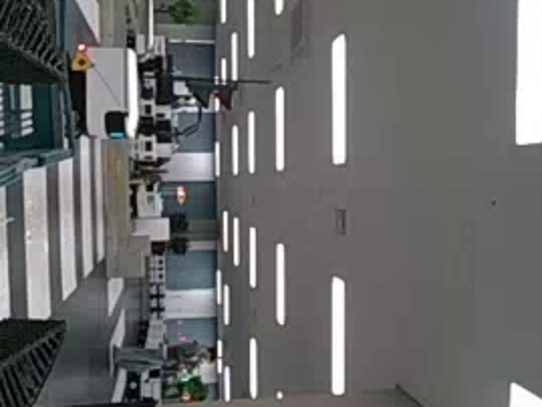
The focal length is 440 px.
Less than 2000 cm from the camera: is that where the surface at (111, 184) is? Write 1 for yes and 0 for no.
1
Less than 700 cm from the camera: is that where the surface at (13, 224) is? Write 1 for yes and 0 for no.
1
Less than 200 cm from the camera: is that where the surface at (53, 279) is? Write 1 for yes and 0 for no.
0
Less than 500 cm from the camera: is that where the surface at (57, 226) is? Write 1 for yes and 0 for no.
1
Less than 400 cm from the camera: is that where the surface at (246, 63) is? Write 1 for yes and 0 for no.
0
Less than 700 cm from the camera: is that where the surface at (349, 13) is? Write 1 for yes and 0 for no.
1
